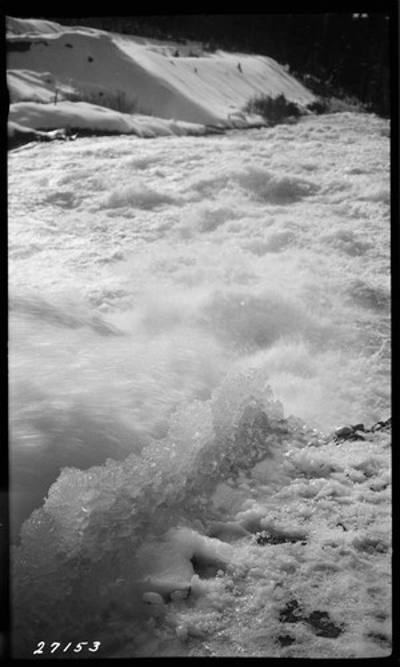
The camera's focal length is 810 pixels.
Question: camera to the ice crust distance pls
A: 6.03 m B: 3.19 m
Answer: B

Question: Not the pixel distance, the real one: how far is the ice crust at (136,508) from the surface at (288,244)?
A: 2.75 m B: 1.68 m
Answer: B

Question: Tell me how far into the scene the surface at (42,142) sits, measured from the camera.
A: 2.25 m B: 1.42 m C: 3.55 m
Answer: C

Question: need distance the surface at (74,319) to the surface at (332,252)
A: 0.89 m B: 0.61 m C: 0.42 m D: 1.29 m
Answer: D

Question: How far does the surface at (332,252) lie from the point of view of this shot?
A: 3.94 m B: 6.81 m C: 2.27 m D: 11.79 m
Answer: A

